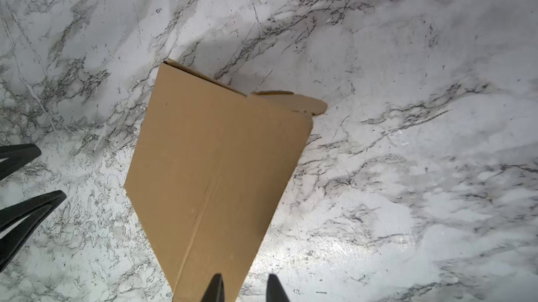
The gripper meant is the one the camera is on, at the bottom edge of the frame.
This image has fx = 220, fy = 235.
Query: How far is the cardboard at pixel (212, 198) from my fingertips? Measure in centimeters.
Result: 7.5 centimeters.
